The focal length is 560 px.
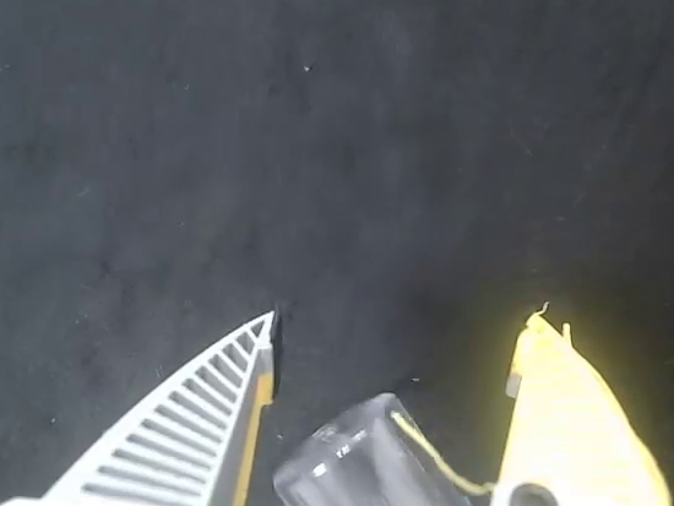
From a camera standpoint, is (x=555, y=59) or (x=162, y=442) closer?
(x=162, y=442)

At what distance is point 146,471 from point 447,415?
0.352ft

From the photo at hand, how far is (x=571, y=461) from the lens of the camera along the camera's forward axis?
8.5 cm

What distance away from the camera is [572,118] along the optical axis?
168mm

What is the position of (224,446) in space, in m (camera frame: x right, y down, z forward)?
(-0.019, 0.032, 0.092)

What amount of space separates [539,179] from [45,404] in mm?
178

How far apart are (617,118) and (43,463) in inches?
8.52

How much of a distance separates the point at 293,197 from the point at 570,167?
0.086 meters

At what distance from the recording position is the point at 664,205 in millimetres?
163

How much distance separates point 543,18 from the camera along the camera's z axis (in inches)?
6.75

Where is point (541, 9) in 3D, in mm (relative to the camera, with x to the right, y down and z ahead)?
(63, -75, 172)

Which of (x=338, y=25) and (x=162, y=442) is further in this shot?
(x=338, y=25)

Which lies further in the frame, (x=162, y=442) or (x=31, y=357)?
(x=31, y=357)

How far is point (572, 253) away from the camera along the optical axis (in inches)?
6.54

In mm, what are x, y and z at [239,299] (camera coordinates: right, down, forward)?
(-32, 15, 181)

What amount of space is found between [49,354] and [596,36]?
0.671 ft

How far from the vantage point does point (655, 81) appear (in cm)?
16.5

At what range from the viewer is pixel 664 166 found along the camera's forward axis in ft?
0.536

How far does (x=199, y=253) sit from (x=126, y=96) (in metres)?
0.060

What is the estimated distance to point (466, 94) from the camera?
173 millimetres

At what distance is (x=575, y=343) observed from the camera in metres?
0.165
